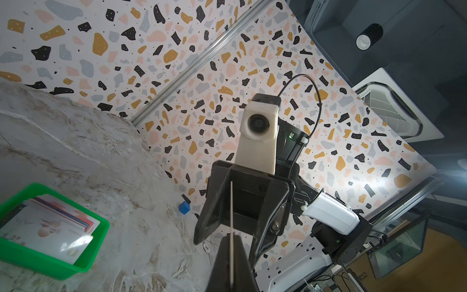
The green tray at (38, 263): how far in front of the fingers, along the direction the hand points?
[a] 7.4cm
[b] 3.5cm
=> [a]
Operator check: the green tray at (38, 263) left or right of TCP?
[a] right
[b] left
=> [b]
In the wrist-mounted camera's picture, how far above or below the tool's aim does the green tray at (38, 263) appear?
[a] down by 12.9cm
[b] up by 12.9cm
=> [a]
